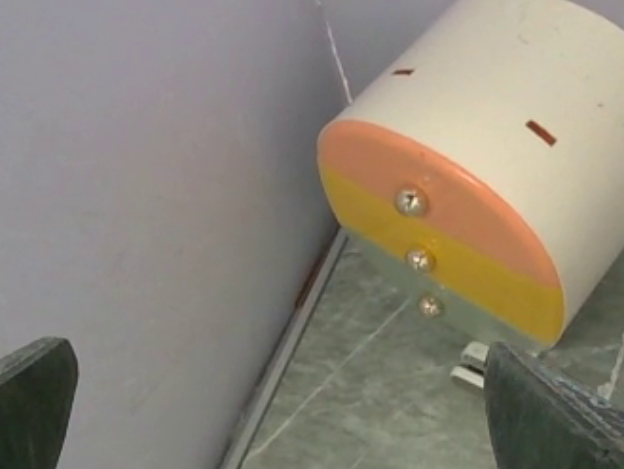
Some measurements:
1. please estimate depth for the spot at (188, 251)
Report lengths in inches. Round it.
It's about 23in away.
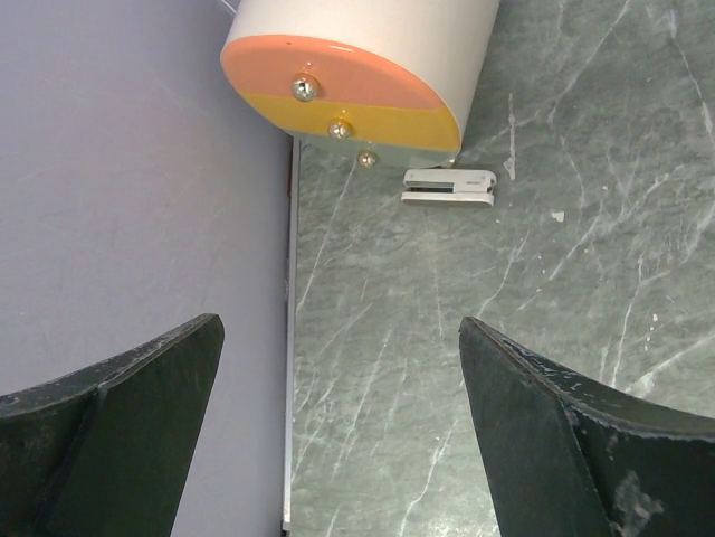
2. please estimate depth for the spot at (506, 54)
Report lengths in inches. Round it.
It's about 20in away.
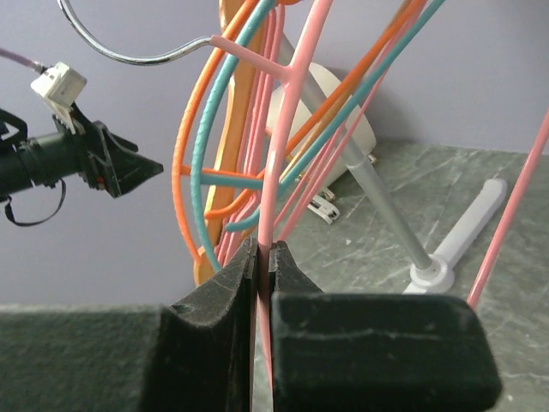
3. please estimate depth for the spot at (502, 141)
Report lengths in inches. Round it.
It's about 23in away.
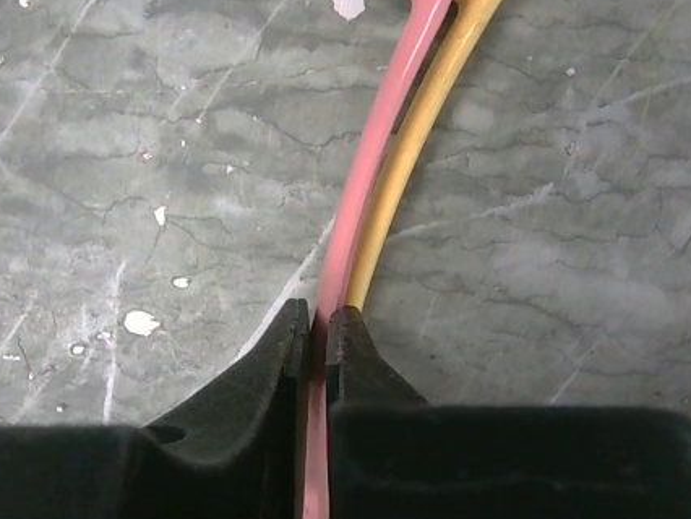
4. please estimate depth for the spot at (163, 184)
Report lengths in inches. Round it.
It's about 6in away.
